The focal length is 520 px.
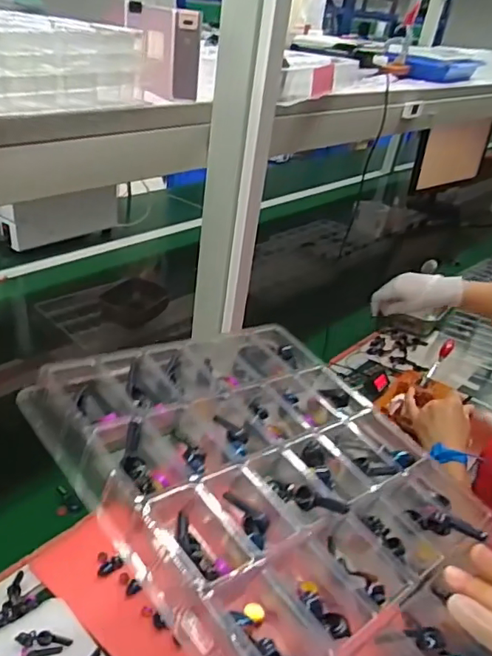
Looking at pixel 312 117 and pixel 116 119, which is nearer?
pixel 116 119

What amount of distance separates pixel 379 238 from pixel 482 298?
1.801 ft

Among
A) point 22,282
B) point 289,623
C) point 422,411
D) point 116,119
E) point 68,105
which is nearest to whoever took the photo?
point 289,623

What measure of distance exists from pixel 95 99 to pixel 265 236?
1.071m

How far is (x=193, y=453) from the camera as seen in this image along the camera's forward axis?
0.317 m

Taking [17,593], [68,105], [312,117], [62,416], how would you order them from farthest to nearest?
[312,117]
[17,593]
[68,105]
[62,416]

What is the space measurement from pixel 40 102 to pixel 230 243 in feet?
0.742

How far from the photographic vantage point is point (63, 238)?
1354 millimetres

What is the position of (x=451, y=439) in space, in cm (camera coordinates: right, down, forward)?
(28.9, 16.5, 75.4)

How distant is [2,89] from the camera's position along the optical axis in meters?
0.370

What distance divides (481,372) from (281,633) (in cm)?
90.8

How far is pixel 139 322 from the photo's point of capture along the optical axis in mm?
998

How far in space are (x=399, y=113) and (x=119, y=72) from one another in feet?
1.638

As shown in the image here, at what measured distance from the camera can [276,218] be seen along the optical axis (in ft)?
5.029

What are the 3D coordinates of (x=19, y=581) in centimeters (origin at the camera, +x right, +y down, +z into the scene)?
(-25.5, 28.5, 52.7)

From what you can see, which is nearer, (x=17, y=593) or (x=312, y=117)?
(x=17, y=593)

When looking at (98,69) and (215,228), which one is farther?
(215,228)

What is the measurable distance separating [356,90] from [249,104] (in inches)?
10.70

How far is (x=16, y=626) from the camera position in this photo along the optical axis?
1.551 feet

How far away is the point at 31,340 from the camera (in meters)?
1.347

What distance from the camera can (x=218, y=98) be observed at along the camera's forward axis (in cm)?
51.7

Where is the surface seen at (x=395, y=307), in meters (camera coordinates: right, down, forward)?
(0.269, -0.026, 1.007)

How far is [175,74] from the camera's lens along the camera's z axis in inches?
19.33
